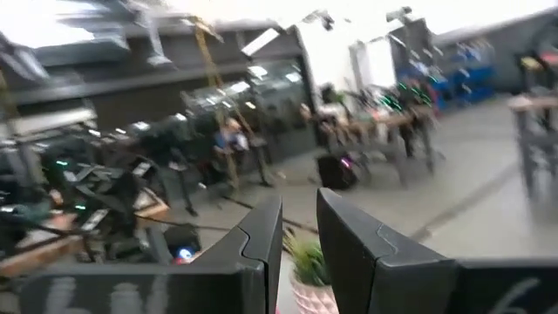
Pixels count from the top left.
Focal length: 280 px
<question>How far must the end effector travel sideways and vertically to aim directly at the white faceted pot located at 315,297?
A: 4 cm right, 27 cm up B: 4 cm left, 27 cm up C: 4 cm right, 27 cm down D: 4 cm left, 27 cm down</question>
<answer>C: 4 cm right, 27 cm down</answer>
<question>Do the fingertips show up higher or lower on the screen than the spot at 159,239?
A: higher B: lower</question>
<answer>A: higher</answer>
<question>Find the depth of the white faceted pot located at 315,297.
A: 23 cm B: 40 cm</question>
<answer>B: 40 cm</answer>
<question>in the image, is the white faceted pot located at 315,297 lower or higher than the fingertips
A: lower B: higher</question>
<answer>A: lower</answer>
